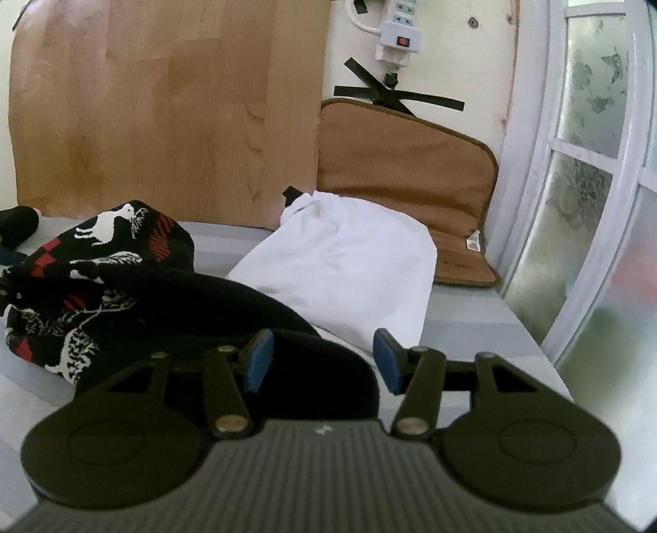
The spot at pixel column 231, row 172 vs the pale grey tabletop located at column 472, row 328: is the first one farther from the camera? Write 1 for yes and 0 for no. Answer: 1
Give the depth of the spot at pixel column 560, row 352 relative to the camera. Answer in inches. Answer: 11.9 in
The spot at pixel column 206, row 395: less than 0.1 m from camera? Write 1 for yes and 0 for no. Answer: 1
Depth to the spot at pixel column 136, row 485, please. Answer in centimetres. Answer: 3.2 cm
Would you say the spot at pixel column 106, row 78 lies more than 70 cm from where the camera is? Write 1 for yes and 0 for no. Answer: 0
